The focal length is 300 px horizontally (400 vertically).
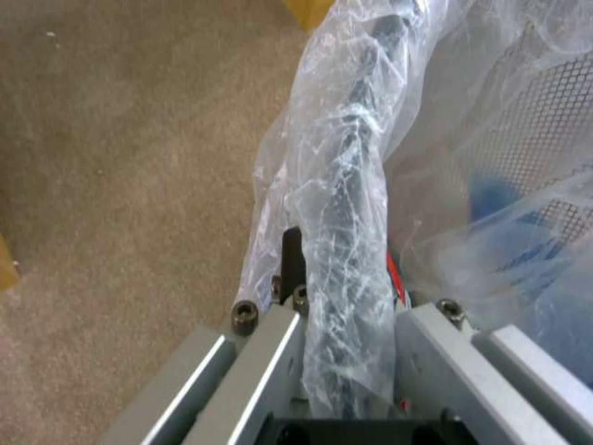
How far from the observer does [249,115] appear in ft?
1.987

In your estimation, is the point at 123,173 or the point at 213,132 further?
the point at 213,132

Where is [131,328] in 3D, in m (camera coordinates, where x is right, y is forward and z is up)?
(-0.232, 0.427, -0.110)

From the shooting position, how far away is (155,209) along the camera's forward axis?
0.496 metres

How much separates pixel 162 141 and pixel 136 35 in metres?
0.206

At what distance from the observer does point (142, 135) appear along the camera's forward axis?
53.6 cm

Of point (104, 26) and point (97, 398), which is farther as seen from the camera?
point (104, 26)

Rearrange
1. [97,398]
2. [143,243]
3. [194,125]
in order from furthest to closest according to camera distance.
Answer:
[194,125]
[143,243]
[97,398]

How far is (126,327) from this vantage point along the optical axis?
426mm

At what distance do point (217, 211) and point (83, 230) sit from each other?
20.1 cm

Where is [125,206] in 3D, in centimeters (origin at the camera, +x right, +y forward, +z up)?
(-27.3, 48.6, 2.1)

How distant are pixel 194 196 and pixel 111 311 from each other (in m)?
0.181

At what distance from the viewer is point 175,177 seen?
52.3 cm

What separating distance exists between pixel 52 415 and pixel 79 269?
0.475ft

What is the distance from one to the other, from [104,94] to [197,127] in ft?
0.558

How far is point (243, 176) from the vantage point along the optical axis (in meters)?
0.555

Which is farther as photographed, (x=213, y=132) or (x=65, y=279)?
(x=213, y=132)

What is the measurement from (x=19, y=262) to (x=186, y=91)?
13.29 inches

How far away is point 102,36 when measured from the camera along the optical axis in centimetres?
59.0

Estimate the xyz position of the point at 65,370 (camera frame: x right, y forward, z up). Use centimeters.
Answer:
(-30.1, 39.2, -14.3)

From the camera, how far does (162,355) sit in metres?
0.423

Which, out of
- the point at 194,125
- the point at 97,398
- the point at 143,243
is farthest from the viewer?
the point at 194,125

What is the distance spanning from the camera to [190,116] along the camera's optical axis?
0.572m
